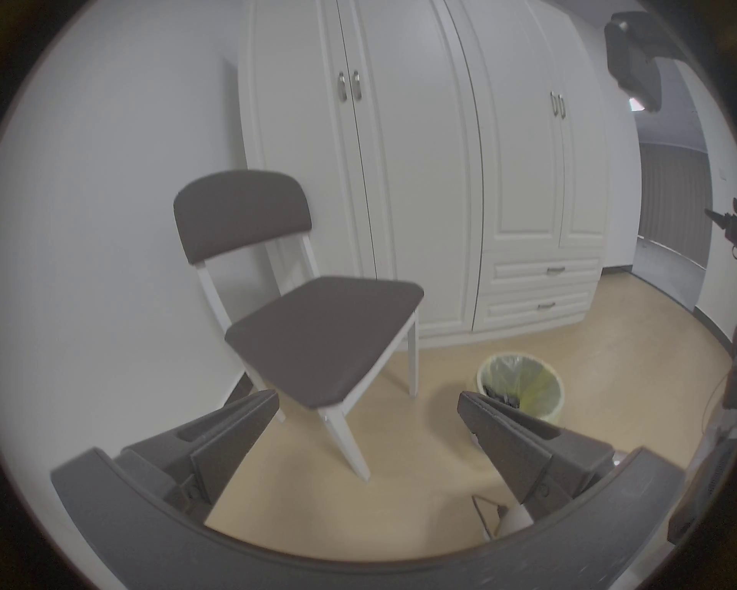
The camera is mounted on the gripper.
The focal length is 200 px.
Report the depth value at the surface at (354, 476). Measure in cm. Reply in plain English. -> The depth of the surface at (354, 476) is 44.3 centimetres.
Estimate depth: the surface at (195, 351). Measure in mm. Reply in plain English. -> The camera sees the surface at (195, 351) at a depth of 517 millimetres.
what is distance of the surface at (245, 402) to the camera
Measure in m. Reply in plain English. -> From where the picture was taken, the surface at (245, 402) is about 0.073 metres away.
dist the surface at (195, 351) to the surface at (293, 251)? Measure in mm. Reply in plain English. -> The segment joining the surface at (195, 351) and the surface at (293, 251) has a length of 489 millimetres.
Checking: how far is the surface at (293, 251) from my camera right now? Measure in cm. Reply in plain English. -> From the viewpoint of this photo, the surface at (293, 251) is 69.6 centimetres away.
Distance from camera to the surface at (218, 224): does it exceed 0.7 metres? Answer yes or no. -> no
